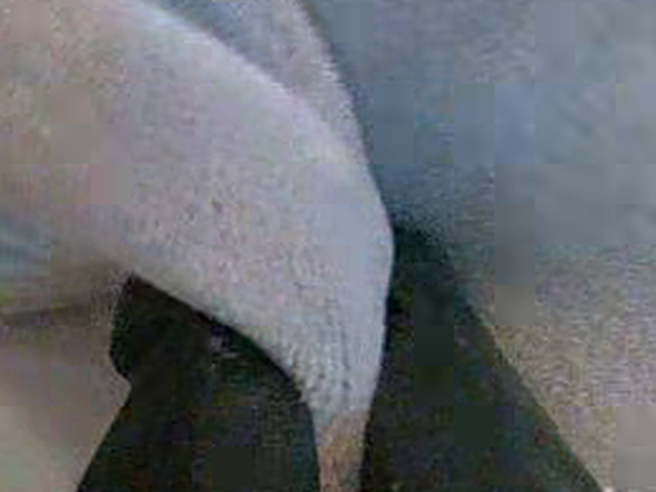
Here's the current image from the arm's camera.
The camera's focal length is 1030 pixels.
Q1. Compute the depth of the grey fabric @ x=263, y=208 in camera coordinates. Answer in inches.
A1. 2.7 inches

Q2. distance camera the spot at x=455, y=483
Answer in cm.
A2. 6.5 centimetres

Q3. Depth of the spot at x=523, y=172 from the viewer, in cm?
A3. 8.5 centimetres

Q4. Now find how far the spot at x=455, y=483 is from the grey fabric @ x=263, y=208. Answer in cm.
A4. 2.1 centimetres

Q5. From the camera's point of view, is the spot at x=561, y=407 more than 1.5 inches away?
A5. yes

